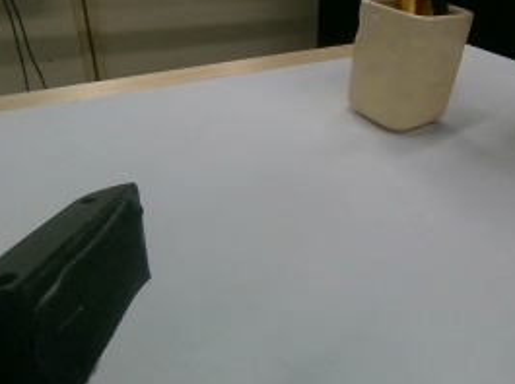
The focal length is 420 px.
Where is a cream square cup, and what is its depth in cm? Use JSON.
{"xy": [409, 49], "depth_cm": 35.5}
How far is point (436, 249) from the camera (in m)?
0.268
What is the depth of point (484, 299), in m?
0.235
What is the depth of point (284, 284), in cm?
23.3
